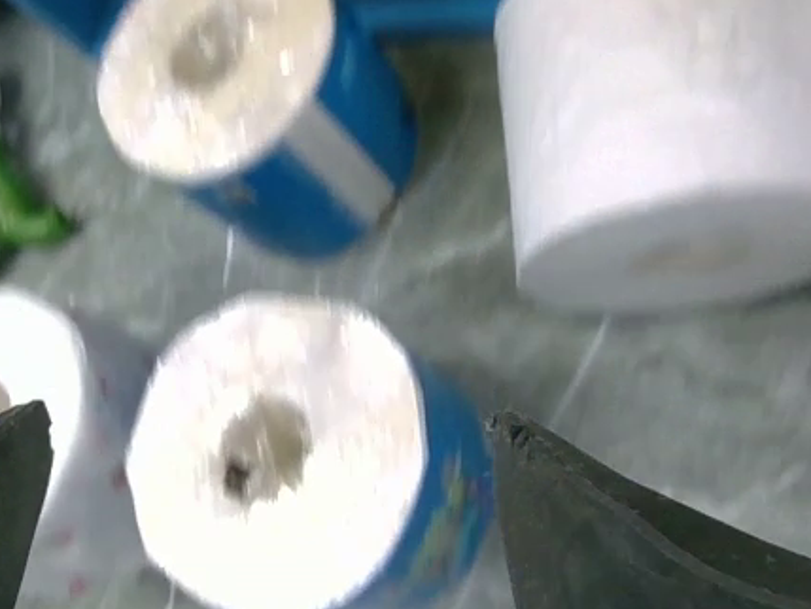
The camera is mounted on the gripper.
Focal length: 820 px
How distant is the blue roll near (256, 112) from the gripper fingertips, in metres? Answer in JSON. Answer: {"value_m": 0.187}
